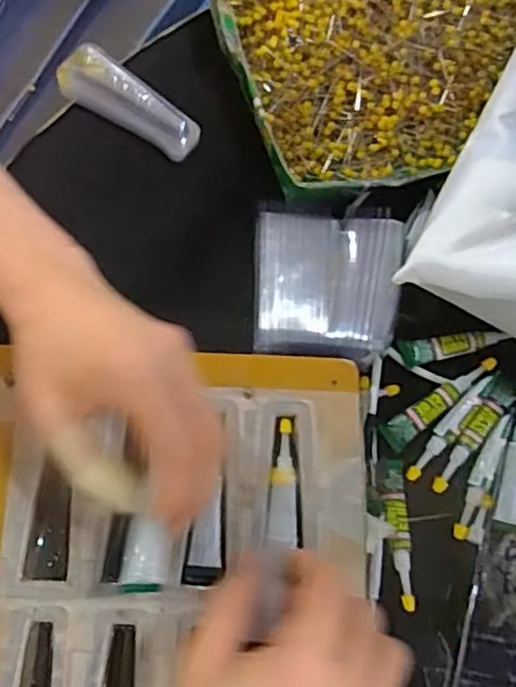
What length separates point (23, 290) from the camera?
11.52 inches

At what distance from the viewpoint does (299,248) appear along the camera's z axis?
429 mm

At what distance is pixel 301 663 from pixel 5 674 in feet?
0.567

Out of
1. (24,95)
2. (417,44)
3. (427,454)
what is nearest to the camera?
(427,454)

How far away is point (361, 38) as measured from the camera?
457mm

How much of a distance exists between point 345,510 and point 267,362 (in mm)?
94

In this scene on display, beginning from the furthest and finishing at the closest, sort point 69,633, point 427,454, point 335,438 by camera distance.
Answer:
point 427,454 → point 335,438 → point 69,633

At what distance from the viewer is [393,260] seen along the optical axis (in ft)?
1.409

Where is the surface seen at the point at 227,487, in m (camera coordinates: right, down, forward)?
(-0.017, 0.080, 0.363)

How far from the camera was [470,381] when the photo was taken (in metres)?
0.421

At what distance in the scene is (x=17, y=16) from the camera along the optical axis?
72.7cm

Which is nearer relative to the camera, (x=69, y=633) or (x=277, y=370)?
(x=69, y=633)

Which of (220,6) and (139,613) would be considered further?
(220,6)

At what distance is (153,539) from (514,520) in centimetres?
23.3

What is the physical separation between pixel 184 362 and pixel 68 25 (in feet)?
1.926

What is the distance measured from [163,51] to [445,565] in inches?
15.92

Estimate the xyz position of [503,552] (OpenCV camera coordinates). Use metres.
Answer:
(0.148, 0.127, 0.406)

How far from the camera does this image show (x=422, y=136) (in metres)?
0.463

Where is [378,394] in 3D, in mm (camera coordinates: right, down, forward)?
(75, 32, 416)

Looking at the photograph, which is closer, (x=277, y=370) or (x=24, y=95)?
(x=277, y=370)

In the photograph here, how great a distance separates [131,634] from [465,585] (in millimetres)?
197

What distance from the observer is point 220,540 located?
0.356 meters

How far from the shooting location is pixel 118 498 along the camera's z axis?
28.6 centimetres
